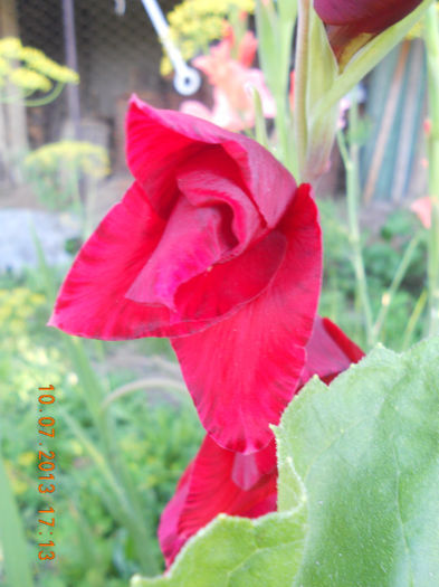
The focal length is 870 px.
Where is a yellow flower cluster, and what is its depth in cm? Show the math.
Location: (69, 159)
Opposite edges: (25, 159), (108, 159)
Span in pixels = 108 - 25 = 83 px
Real span ~ 14.7 cm
Depth = focal length * real span / span in pixels = 870 * 14.7 / 83 = 154.1 cm
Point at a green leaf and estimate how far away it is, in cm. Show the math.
Location: (341, 489)
Opposite edges: (242, 585), (437, 339)
Span in pixels = sqrt((437 - 242)**2 + (585 - 339)**2) = 314 px
Real span ~ 7.0 cm
Depth = focal length * real span / span in pixels = 870 * 7.0 / 314 = 19.4 cm
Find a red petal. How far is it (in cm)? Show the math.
Location: (259, 342)
Opposite edges: (217, 441), (308, 188)
Span in pixels = sqrt((308 - 217)**2 + (441 - 188)**2) = 269 px
Real span ~ 6.8 cm
Depth = focal length * real span / span in pixels = 870 * 6.8 / 269 = 22.0 cm
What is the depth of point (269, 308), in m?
0.223
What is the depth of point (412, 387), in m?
0.192
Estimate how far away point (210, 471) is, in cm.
24.5
